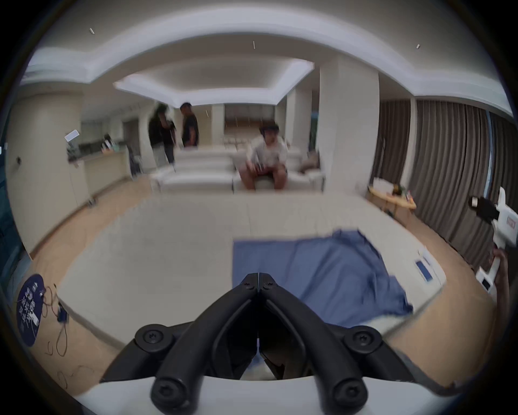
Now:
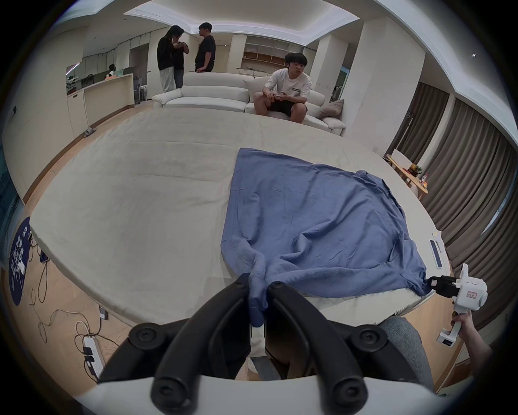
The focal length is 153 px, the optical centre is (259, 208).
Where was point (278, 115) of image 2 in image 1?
[263, 183]
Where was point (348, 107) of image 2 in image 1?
[324, 158]
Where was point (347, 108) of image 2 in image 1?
[323, 158]
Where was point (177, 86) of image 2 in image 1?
[169, 160]
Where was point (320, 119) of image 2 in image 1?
[302, 172]
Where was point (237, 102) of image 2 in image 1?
[225, 174]
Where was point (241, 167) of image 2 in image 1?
[237, 258]
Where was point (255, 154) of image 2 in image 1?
[246, 244]
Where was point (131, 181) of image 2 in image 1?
[157, 276]
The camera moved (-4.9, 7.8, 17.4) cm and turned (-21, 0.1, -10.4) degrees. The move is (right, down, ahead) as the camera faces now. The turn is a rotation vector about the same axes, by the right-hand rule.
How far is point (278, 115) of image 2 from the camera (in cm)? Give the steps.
Match in image 1: (263, 183)
Lens distortion: too large to triangulate
Estimated depth ≈ 165.5 cm
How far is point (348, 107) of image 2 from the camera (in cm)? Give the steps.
Match in image 1: (324, 158)
Lens distortion: too large to triangulate
Estimated depth ≈ 157.0 cm
